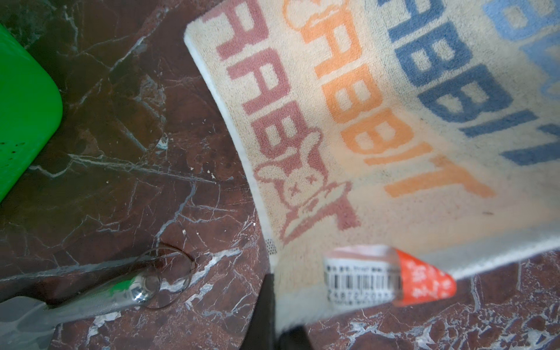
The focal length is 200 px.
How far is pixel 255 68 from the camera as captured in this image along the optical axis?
157mm

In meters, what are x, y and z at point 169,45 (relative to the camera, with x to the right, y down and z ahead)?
(-0.093, -0.102, 0.167)

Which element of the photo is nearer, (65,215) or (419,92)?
(419,92)

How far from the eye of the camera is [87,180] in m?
0.187

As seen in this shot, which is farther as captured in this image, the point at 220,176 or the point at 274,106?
the point at 220,176

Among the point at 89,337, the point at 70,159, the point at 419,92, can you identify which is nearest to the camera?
the point at 419,92

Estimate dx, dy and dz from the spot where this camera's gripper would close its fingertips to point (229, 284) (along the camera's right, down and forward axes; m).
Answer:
(-0.049, 0.051, 0.101)

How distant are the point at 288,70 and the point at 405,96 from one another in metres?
0.091

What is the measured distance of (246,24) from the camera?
15.3cm

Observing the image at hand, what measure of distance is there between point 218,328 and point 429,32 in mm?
306

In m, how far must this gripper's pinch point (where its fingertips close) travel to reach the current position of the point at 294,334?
0.034

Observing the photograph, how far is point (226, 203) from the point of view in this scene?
184 millimetres

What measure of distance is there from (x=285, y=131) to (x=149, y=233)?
0.523 feet

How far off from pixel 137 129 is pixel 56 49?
0.302ft

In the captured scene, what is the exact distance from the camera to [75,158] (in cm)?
18.4

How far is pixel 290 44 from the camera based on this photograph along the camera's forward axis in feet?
0.506

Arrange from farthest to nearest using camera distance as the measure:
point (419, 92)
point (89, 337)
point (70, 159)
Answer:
point (89, 337) > point (70, 159) > point (419, 92)

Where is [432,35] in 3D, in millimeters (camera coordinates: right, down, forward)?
(113, -95, 144)

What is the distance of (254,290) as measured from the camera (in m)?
0.194

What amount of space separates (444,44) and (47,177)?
0.358m

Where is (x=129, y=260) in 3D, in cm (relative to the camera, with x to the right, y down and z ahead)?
(-14.9, 8.1, 19.6)

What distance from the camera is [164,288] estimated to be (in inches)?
7.81

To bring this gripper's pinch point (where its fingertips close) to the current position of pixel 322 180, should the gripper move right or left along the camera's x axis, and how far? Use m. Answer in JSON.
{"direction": "right", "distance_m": 0.032}

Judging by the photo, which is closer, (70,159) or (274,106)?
(274,106)

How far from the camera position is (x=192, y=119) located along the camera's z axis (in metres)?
0.175

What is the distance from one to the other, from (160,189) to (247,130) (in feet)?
0.325

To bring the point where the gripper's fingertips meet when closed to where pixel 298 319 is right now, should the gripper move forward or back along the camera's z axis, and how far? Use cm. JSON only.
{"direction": "back", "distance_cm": 3.1}
